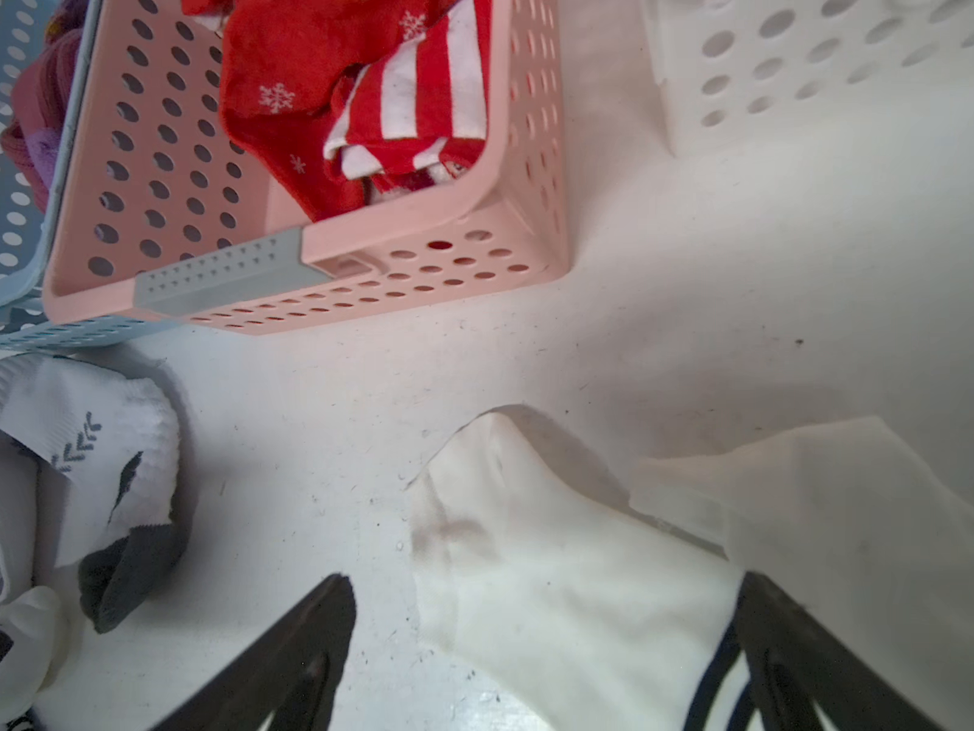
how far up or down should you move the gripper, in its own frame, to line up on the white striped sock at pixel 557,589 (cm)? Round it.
down: 6
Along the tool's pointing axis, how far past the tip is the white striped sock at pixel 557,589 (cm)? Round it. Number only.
4
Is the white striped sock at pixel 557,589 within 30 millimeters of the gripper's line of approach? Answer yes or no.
No
